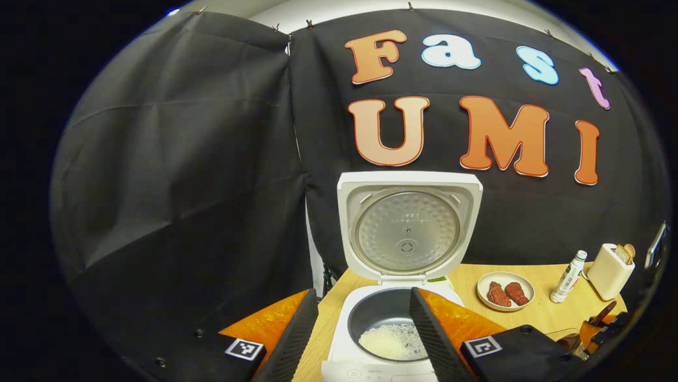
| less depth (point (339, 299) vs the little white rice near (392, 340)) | the little white rice near (392, 340) |
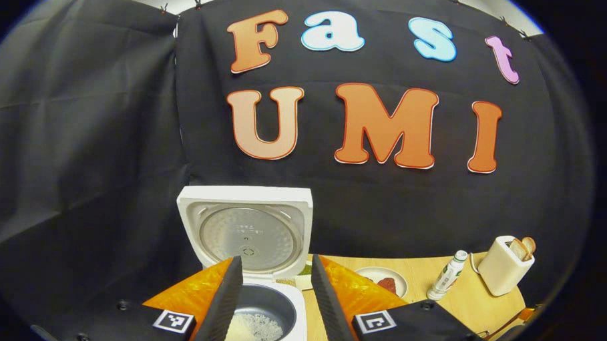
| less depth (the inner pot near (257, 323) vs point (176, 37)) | the inner pot near (257, 323) |
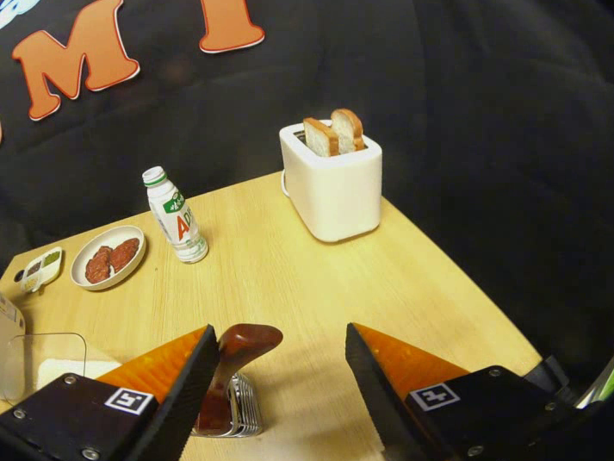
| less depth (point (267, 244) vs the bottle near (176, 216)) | the bottle near (176, 216) |
